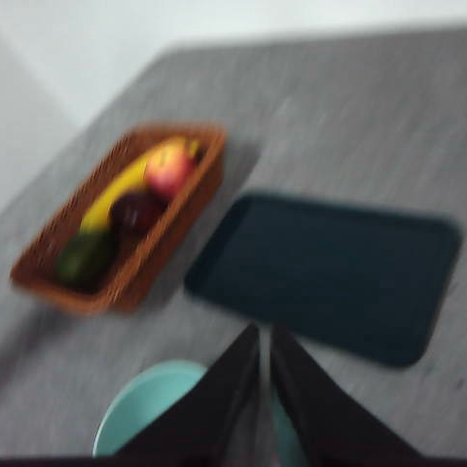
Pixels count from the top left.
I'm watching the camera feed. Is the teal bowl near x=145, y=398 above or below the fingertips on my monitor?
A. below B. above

A.

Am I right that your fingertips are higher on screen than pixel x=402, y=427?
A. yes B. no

A.

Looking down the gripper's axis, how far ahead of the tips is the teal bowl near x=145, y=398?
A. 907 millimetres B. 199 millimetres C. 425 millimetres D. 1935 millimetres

B.

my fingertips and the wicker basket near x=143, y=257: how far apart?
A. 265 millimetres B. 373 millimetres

B.

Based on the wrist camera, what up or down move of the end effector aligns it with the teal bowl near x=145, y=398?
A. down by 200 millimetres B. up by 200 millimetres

A.

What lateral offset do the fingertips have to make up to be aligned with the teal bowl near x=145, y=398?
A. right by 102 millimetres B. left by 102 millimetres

B.

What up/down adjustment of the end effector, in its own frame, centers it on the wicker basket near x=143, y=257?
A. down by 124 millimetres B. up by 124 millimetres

A.

